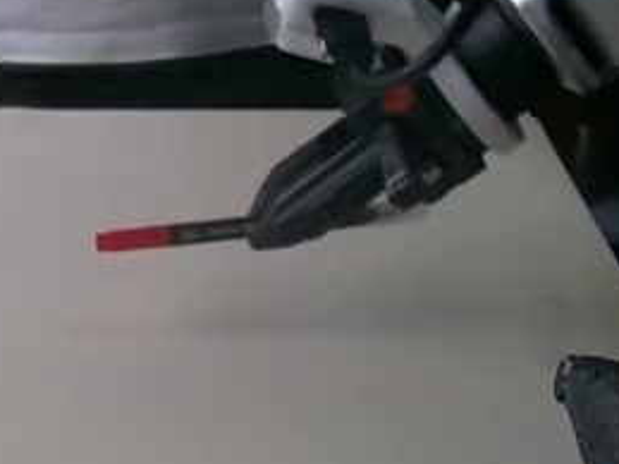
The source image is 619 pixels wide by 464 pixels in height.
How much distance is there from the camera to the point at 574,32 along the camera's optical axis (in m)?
0.349

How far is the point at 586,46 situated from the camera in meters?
0.352

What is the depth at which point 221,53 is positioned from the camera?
774 millimetres

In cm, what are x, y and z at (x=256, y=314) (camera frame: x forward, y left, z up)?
(41.8, 2.4, -3.7)

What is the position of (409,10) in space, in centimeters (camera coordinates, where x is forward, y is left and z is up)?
(36.9, -3.6, 8.1)

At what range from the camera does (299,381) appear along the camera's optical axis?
1.254ft

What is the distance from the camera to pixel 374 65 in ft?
1.179

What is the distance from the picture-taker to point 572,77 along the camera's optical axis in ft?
1.172

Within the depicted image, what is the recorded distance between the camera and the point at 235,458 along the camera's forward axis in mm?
340

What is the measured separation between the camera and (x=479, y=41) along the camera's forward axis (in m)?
0.357

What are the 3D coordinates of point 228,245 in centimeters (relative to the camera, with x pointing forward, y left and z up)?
(46.8, 4.1, -0.7)

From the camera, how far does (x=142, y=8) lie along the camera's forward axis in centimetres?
73.7
